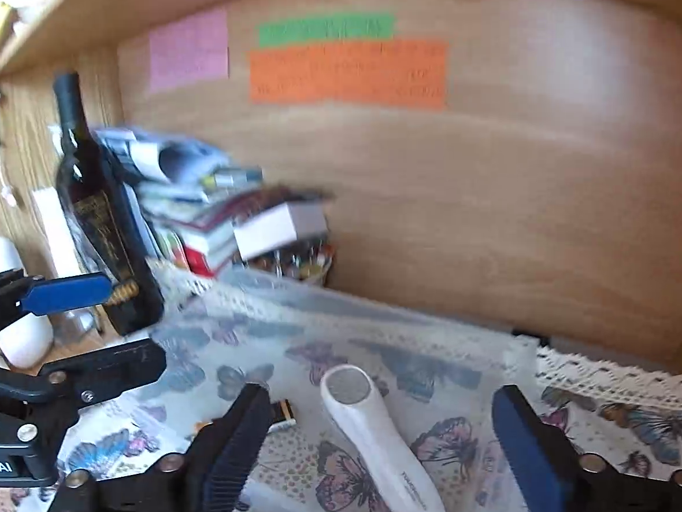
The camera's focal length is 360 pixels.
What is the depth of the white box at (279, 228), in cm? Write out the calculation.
Real size ≈ 3.7 cm
Endpoints: (273, 207), (285, 245)
Size in the image = sqrt((285 - 273)^2 + (245 - 207)^2) = 40 px
Distance from the camera = focal length * real size / size in the image = 360 * 3.7 / 40 = 33.3 cm
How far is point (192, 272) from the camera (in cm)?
33.8
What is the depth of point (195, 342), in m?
0.310
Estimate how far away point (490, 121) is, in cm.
26.7
